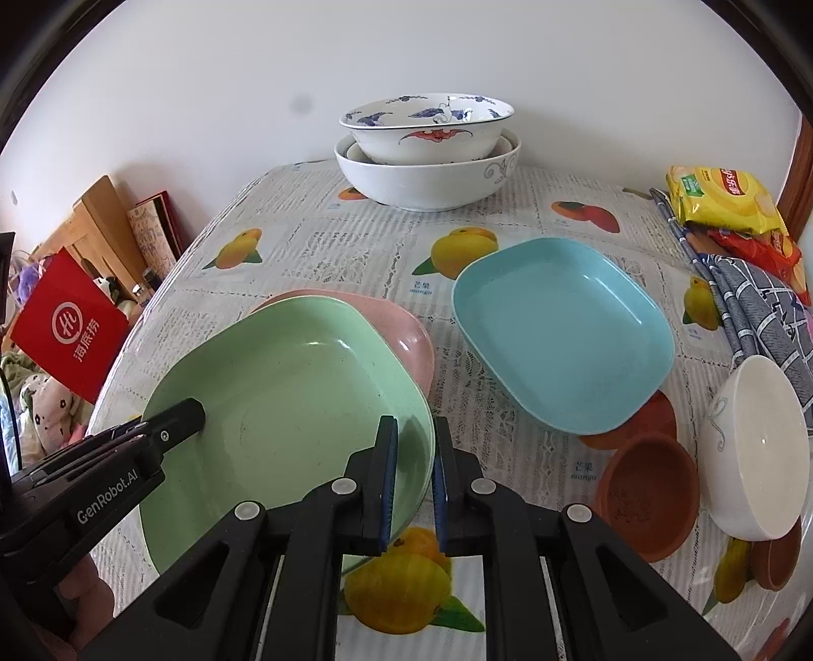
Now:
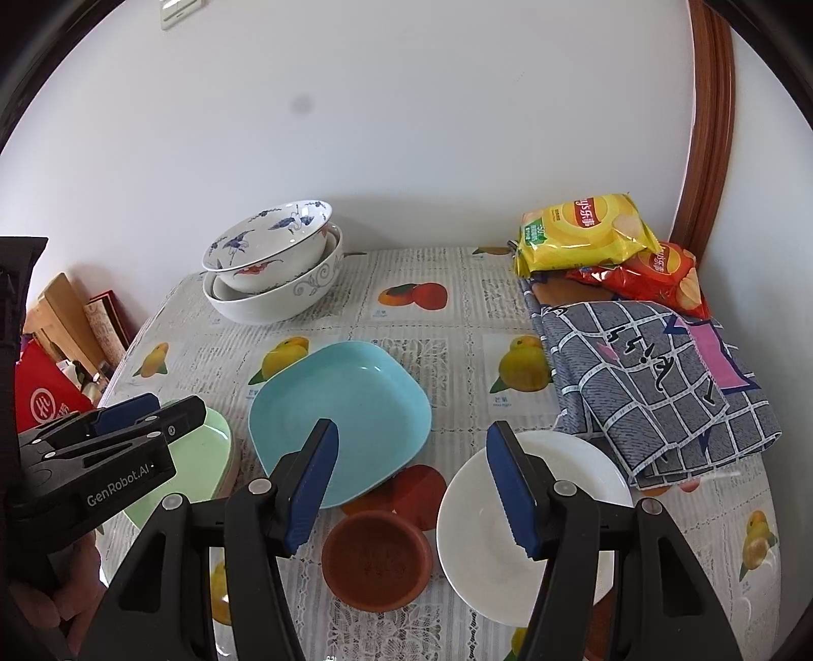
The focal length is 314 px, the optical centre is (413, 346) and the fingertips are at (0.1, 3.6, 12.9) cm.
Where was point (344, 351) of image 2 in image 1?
[554, 248]
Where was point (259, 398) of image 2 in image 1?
[459, 285]
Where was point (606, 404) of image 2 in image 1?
[782, 348]
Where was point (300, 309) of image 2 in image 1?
[471, 199]
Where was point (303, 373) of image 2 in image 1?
[507, 265]
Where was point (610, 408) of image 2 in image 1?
[785, 351]
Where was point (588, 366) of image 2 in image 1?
[765, 313]
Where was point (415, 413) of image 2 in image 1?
[659, 334]
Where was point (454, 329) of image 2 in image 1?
[640, 254]
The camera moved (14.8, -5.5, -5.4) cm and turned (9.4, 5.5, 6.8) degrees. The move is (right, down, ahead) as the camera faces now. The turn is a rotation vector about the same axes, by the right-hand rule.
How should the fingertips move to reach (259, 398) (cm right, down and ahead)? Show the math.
Match in image 1: (459, 285)
Lens distortion: too large to triangulate
Depth by eye ≈ 25.9 cm
Right of the camera ≈ -13.9 cm
Down from the camera ≈ 4.7 cm
Offset = (right, down, depth) - fingertips = (-13.9, 4.7, 25.9) - (0.1, 3.6, 12.9) = (-14.0, 1.1, 13.0) cm
Would closing now pinch that exact spot? no
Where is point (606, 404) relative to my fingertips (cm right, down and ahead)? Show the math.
Match in image 1: (782, 348)
Lens distortion: too large to triangulate
Depth by eye ≈ 19.5 cm
Right of the camera ≈ 14.1 cm
Down from the camera ≈ 4.2 cm
Offset = (right, down, depth) - fingertips = (14.1, 4.2, 19.5) - (0.1, 3.6, 12.9) = (14.0, 0.6, 6.6) cm
Would closing now pinch that exact spot? no
